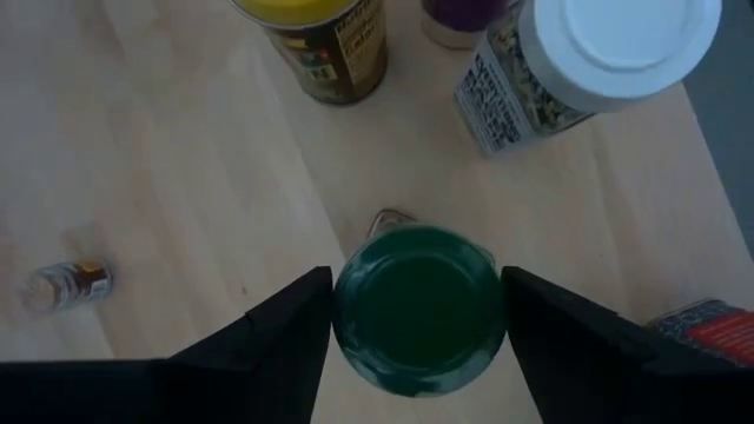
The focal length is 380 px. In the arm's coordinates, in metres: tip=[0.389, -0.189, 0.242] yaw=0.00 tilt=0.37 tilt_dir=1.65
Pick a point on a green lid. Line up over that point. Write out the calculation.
Green lid: at (418, 299)
Going straight down, the gripper lands at: (417, 278)
Gap right in the picture ≈ -0.001 m
Gap up in the picture ≈ -0.001 m
Picture right, in the arm's axes = (cos(yaw), sin(yaw)) = (cos(0.00), sin(0.00)) = (1.000, 0.000)
Picture up, in the arm's axes = (-sin(yaw), cos(yaw)) = (0.000, 1.000)
Move = gap right × picture right + gap up × picture up = -0.001 × (1.000, 0.000) + (-0.001) × (0.000, 1.000) = (-0.001, -0.001) m
New position = tip + move = (0.389, -0.189) + (-0.001, -0.001) = (0.388, -0.190) m
Distance to move = √((-0.001)² + (-0.001)²) = 0.001 m
Lined up already (within 0.02 m)? 0.001 < 0.02, so yes
